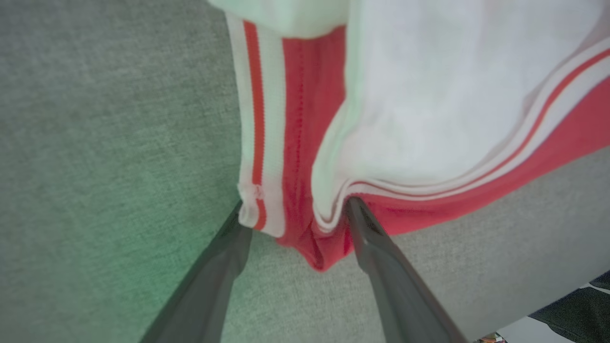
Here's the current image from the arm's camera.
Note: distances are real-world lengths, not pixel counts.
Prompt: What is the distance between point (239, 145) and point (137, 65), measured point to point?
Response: 40mm

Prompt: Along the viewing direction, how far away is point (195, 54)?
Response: 74mm

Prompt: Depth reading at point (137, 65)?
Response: 73mm

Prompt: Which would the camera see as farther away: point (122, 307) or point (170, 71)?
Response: Point (122, 307)

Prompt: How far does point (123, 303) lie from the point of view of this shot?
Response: 96mm

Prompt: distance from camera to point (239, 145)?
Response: 82mm

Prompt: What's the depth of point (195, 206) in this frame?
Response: 87mm

